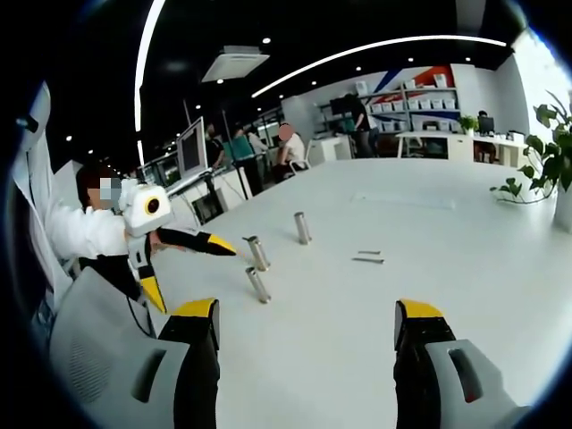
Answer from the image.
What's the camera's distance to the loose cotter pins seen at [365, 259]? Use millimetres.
296 millimetres
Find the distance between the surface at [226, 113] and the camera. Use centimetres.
169.8 centimetres
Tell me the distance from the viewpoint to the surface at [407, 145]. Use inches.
146.1 inches
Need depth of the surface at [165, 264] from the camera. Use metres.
0.429 metres
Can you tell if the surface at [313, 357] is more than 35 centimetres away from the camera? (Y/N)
N
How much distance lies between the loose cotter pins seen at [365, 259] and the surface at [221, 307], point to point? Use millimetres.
250 millimetres
